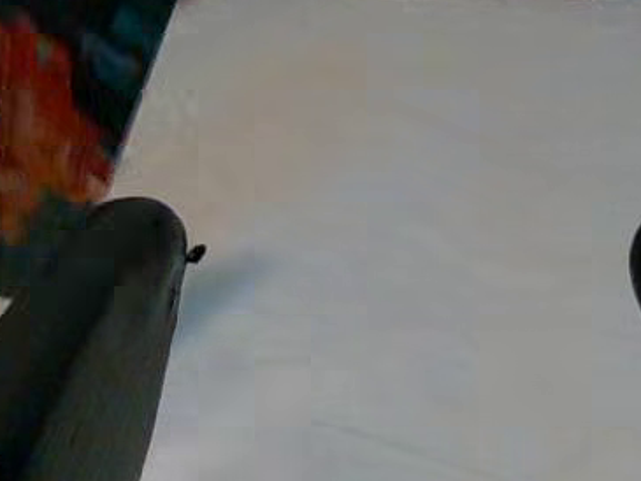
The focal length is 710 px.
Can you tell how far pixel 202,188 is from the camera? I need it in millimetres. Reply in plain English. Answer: Roughly 522 millimeters.
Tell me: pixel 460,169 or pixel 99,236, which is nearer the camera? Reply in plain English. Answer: Pixel 99,236 is the nearer one.
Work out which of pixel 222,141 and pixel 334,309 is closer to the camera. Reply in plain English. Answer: It's pixel 334,309.
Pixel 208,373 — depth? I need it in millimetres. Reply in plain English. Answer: Estimated at 361 millimeters.
